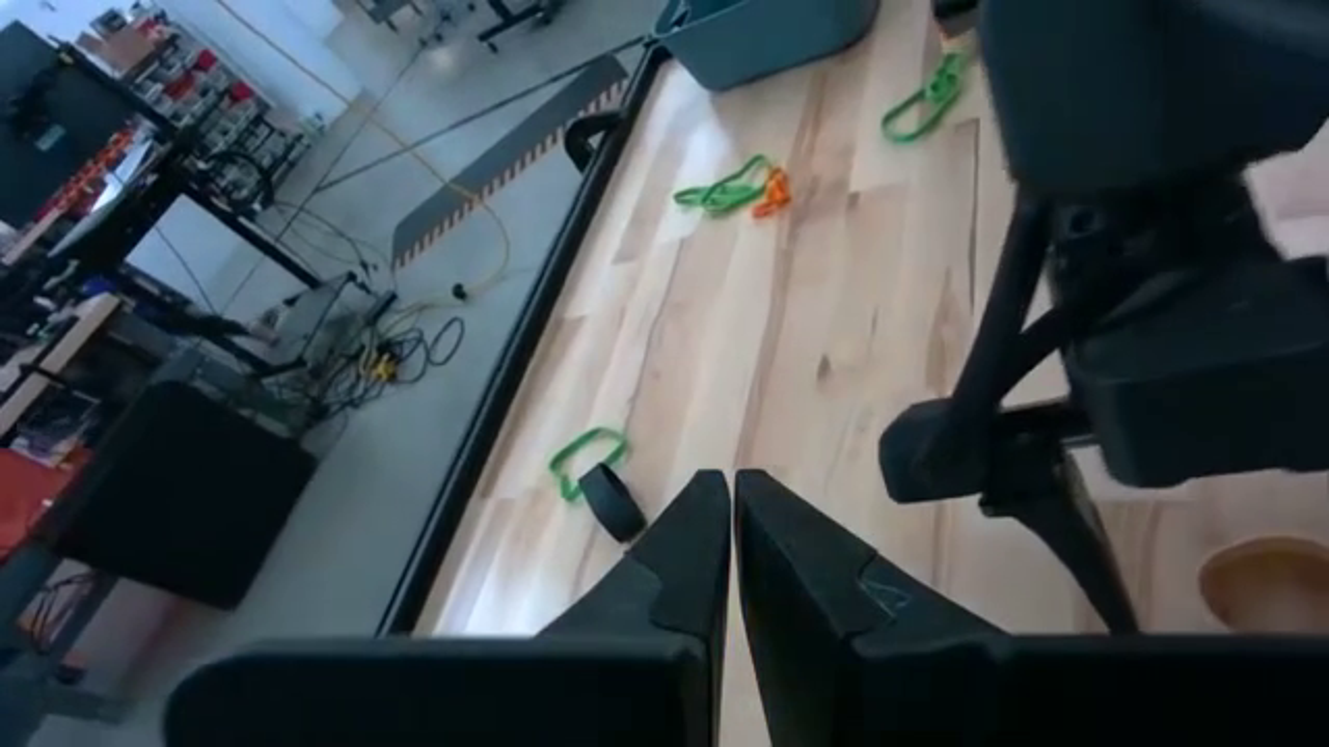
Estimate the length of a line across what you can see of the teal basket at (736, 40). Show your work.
True size ≈ 16.6 cm
Edges: (665, 45), (846, 45)
Size in the image = 846 − 665 = 181 px
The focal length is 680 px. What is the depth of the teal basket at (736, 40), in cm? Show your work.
Depth = focal length × true size / size in the image = 680 × 16.6 / 181 = 62.4 cm
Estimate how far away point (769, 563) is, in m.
0.08
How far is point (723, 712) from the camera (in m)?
0.32
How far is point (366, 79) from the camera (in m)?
5.23
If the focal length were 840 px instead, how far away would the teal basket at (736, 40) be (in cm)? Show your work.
Depth = focal length × true size / size in the image = 840 × 16.6 / 181 = 77.0 cm
